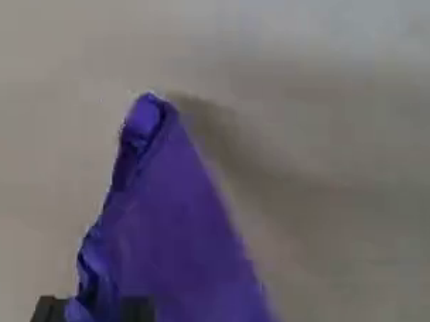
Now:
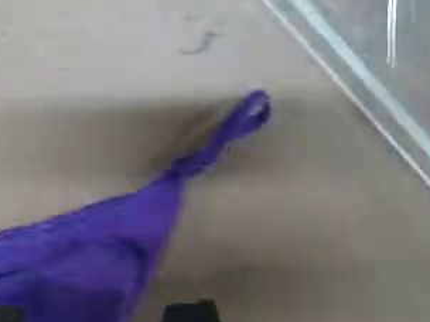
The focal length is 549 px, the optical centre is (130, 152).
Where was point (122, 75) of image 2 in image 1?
[360, 44]
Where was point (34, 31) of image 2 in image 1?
[321, 13]
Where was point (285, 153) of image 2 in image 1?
out of view
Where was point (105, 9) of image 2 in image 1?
[361, 9]
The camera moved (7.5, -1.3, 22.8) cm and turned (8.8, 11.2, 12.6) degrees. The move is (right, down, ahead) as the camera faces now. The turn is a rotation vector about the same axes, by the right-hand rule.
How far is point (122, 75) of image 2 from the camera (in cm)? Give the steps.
Match in image 1: (360, 44)
Lens distortion: small
Corrected for the turn = (360, 44) rotated by (-8.8, -11.2, -12.6) degrees = (222, 100)
Shift in x = 222 − 122 = 100 px
Pixels from centre = 222 − 130 = 92 px
Depth = (focal length × move right − pixels from centre × move ahead) ÷ shift = (549 × 7.5 − 92 × 22.8) ÷ 100 = (4117.5 − 2097.6) ÷ 100 = 2019.9 ÷ 100 = 20.2 cm
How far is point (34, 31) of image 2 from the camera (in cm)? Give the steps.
Match in image 1: (321, 13)
Lens distortion: small
Corrected for the turn = (321, 13) rotated by (-8.8, -11.2, -12.6) degrees = (181, 79)
Shift in x = 181 − 34 = 147 px
Pixels from centre = 181 − 130 = 51 px
Depth = (focal length × move right − pixels from centre × move ahead) ÷ shift = (549 × 7.5 − 51 × 22.8) ÷ 147 = (4117.5 − 1162.8) ÷ 147 = 2954.7 ÷ 147 = 20.1 cm
